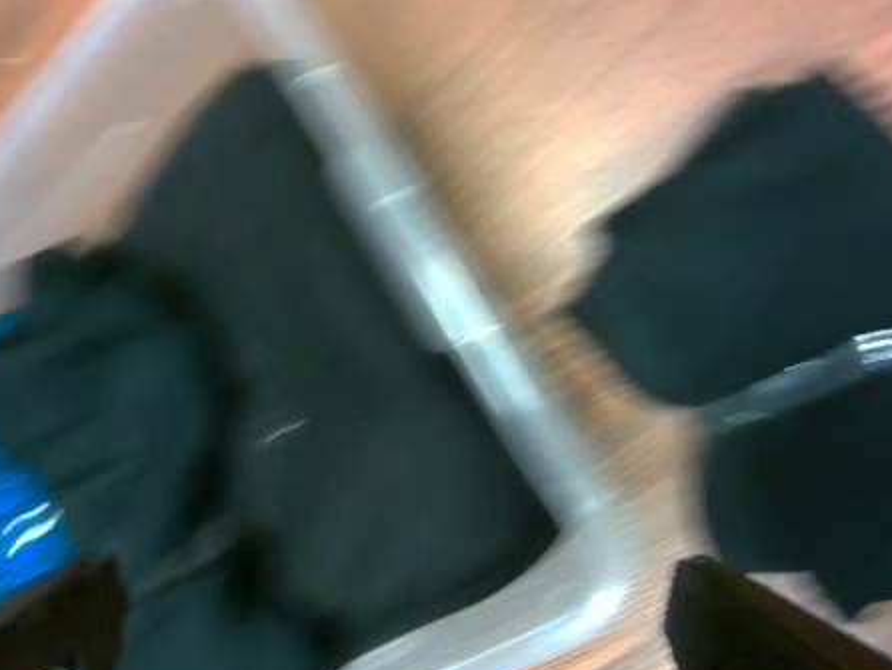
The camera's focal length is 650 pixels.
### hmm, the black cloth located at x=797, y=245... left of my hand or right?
right

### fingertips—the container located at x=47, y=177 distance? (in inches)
11

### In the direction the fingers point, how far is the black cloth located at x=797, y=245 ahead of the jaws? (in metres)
0.18

